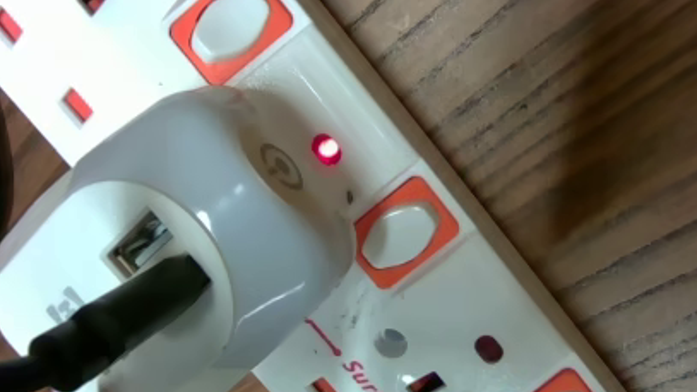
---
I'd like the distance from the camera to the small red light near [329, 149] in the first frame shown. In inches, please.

~4.6 in

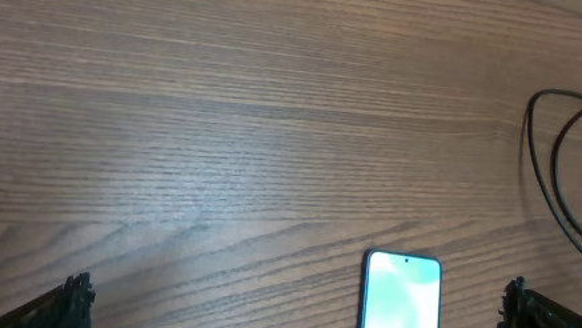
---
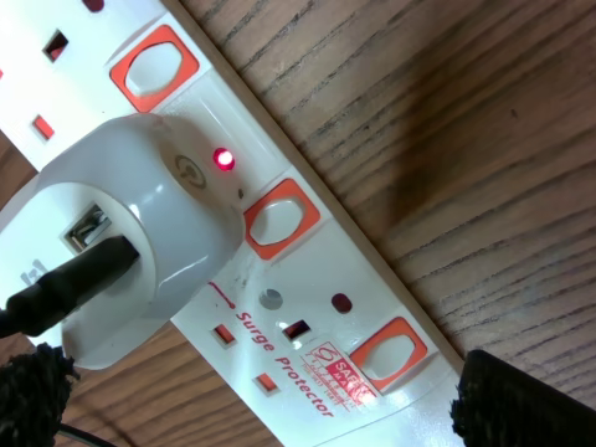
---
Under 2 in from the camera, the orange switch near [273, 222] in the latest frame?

nope

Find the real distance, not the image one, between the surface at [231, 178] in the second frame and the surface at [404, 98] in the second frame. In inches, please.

~7.2 in

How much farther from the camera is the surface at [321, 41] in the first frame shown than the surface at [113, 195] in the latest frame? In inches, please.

1.3 in

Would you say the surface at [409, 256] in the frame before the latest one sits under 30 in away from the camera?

yep

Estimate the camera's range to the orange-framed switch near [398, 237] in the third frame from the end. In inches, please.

~4.6 in

